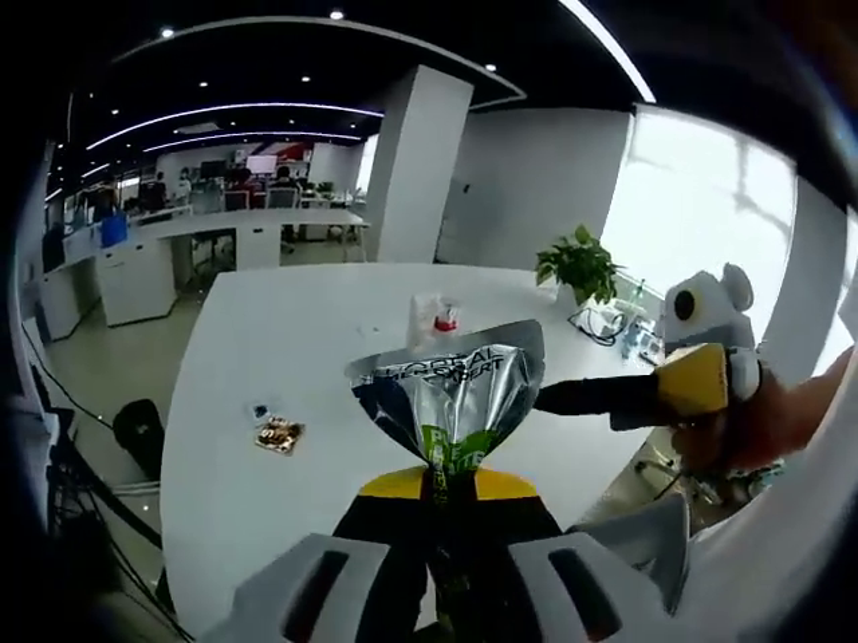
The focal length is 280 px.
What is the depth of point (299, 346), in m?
0.560
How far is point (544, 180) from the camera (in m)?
2.497
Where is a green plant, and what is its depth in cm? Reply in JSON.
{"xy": [577, 260], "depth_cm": 101.2}
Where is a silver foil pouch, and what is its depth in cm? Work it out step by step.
Location: (451, 398)
Edges: (377, 423), (540, 384)
Size in the image = sqrt((540 - 377)**2 + (423 - 384)**2) = 168 px
True size ~ 7.6 cm
Distance from the camera = focal length * true size / size in the image = 280 * 7.6 / 168 = 12.7 cm
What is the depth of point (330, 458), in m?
0.351
